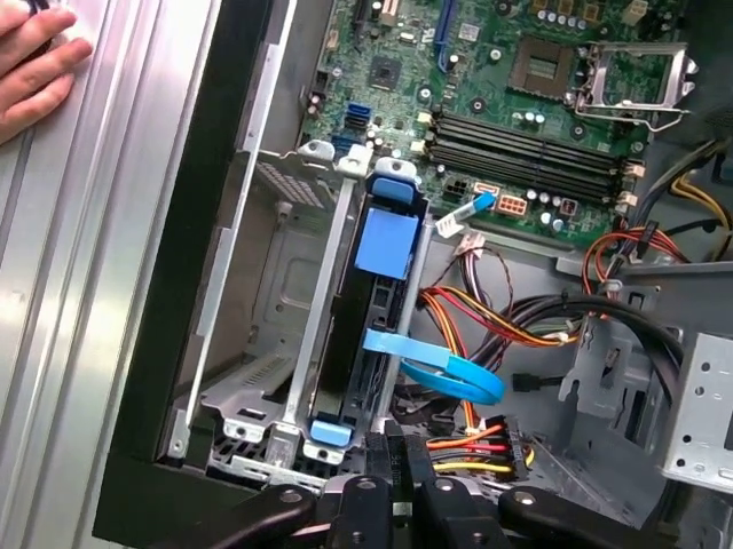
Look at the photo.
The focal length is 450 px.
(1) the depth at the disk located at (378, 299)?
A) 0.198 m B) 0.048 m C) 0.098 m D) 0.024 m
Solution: A)
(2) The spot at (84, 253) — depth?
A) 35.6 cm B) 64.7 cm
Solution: A)
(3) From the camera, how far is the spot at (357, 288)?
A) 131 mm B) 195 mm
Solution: B)
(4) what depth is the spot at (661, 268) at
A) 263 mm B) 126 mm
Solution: A)
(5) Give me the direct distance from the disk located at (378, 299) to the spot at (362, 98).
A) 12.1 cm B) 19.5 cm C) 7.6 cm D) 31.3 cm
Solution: B)
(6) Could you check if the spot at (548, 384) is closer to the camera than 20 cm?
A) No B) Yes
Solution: A)
